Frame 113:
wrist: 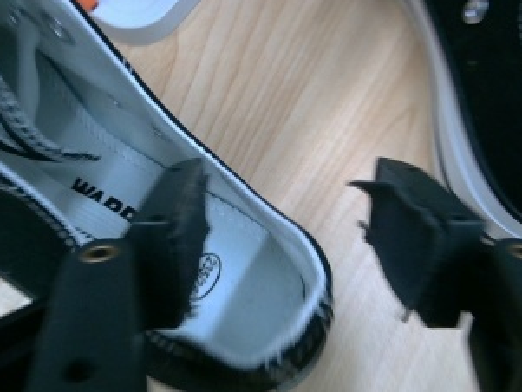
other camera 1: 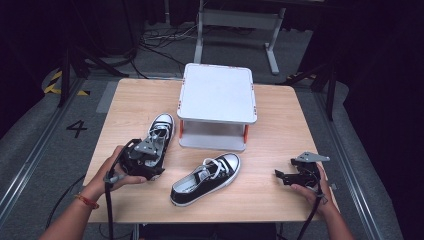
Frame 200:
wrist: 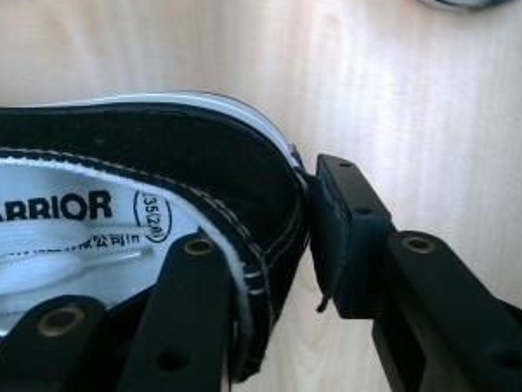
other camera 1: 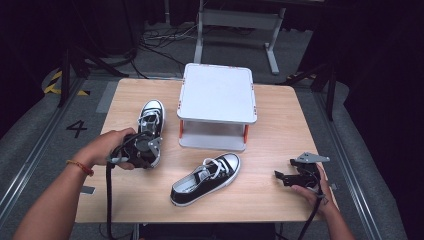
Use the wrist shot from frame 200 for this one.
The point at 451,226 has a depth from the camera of seven inches.
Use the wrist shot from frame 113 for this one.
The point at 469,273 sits three inches from the camera.
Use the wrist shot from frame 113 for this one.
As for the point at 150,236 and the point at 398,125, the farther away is the point at 398,125.
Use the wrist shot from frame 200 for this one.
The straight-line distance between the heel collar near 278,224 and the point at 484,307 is two inches.
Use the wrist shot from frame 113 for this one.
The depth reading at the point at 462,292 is three inches.
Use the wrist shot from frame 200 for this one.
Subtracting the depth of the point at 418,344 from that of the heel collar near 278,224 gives one inch.
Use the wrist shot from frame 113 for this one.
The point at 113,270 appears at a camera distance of three inches.
